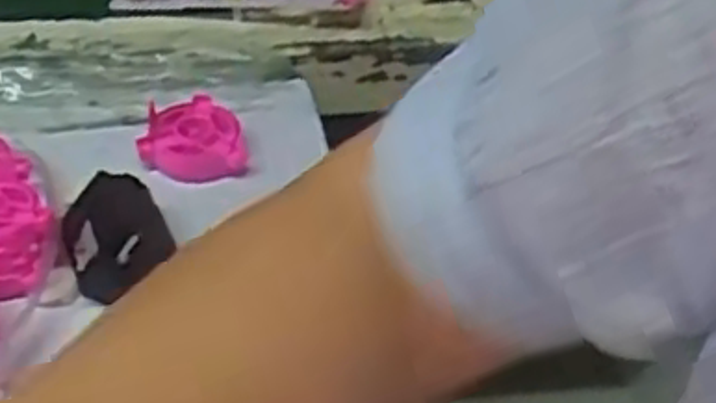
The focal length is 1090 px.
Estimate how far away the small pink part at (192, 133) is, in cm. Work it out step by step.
Edges: (136, 140), (246, 140)
Physical span ≈ 5.7 cm
Apparent span = 246 - 136 = 110 px
Distance from the camera = focal length · physical span / apparent span = 1090 · 5.7 / 110 = 56.5 cm
